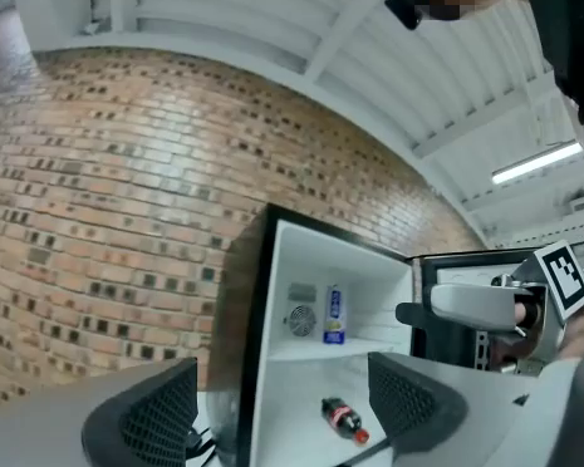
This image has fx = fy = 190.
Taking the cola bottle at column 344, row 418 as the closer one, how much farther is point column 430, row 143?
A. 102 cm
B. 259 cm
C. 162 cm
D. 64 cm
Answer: C.
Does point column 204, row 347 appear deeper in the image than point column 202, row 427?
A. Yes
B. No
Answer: A.
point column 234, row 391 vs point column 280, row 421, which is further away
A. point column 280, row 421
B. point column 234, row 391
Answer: A.
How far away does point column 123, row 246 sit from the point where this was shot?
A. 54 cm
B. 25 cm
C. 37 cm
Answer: A.
